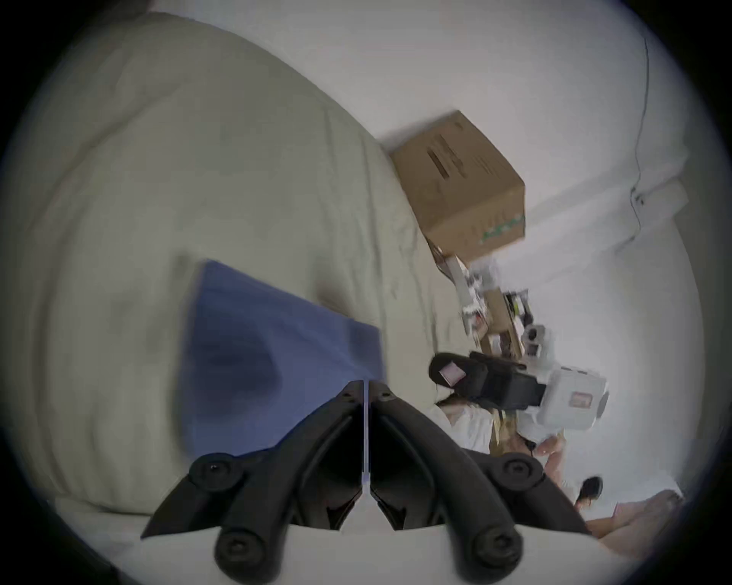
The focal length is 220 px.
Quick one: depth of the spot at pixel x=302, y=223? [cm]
27.9 cm
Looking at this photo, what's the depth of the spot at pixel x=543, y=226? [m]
1.796 m
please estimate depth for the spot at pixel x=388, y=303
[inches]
15.4 in
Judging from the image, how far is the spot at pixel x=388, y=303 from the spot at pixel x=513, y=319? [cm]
238.0 cm
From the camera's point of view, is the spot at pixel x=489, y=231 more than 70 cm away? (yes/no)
yes
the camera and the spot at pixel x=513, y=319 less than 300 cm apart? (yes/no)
yes
